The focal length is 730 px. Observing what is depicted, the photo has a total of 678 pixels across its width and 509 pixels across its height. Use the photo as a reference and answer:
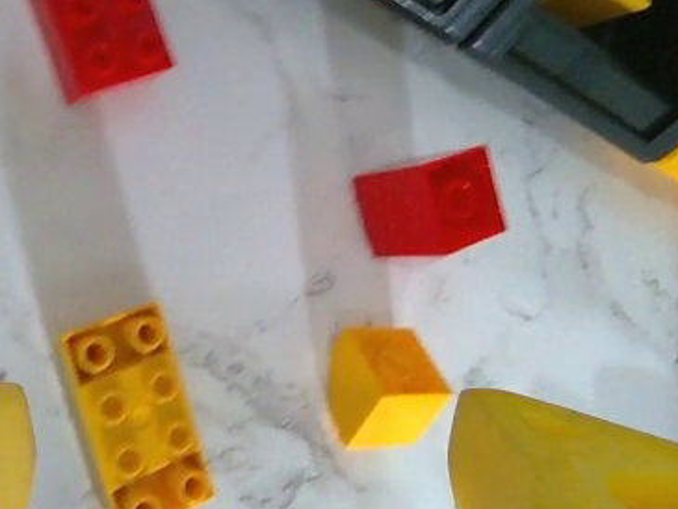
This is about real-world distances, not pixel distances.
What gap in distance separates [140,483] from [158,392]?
0.087 ft

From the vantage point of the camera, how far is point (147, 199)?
231 millimetres

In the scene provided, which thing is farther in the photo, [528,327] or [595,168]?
[595,168]

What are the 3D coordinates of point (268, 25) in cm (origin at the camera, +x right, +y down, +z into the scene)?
(-2.6, -8.4, 25.9)

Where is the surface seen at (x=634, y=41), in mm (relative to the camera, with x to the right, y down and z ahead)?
(137, -100, 354)

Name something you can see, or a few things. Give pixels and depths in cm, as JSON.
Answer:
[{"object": "long yellow brick", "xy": [136, 420], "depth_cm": 20.9}]

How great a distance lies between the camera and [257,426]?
255 mm

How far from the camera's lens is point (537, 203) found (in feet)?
1.113

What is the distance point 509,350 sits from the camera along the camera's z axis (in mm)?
327

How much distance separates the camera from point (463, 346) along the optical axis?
0.312 meters

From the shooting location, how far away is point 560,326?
34.6cm

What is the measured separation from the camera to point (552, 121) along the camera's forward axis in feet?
1.138

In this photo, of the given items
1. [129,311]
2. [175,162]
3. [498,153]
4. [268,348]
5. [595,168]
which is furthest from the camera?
[595,168]

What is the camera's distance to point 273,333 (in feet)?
0.849

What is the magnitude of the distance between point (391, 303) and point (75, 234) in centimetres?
12.7

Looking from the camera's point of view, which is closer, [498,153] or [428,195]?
[428,195]

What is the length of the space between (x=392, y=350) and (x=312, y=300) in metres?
0.033

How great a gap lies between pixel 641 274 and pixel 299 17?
22.1 centimetres
